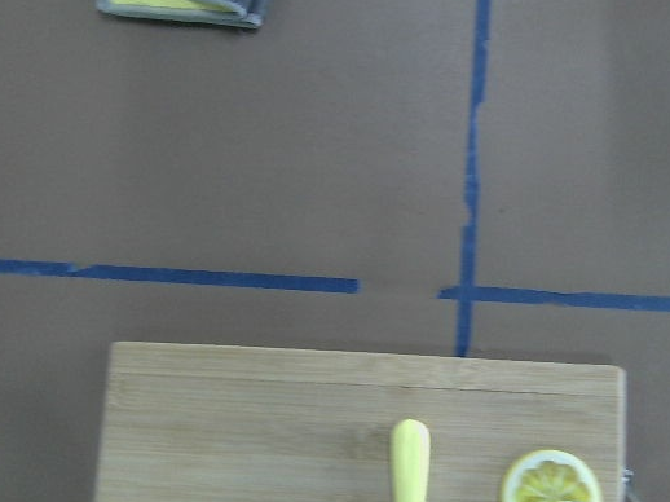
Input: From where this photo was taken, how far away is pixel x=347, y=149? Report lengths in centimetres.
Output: The depth is 41.7 cm.
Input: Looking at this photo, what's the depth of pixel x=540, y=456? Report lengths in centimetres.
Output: It's 37.2 cm away.
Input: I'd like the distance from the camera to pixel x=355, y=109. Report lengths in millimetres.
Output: Looks like 419 mm.
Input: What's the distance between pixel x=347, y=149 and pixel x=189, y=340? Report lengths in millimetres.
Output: 171 mm
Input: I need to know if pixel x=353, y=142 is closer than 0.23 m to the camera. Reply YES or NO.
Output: NO.
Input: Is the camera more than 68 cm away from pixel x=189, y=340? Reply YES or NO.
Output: NO.
